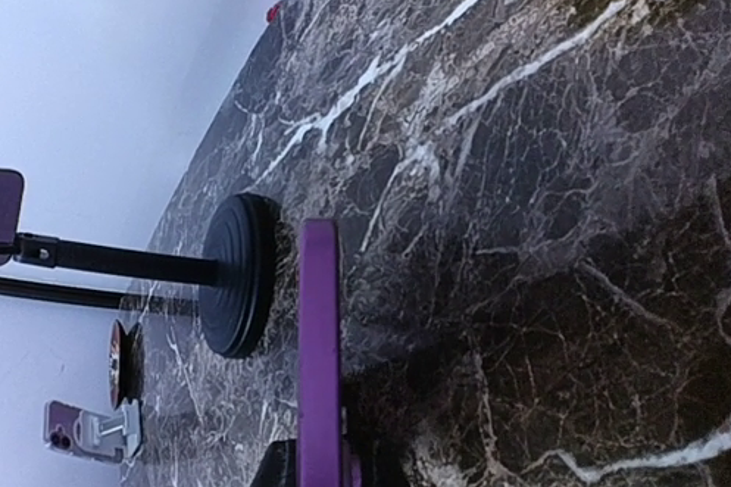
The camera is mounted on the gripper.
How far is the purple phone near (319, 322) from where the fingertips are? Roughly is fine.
3cm from the fingertips.
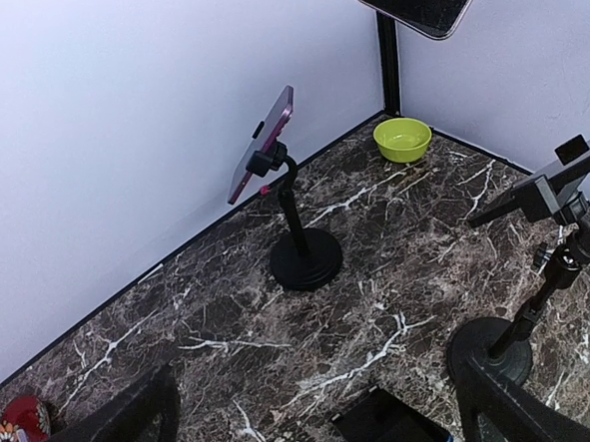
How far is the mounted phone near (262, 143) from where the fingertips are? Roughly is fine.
30cm from the fingertips.
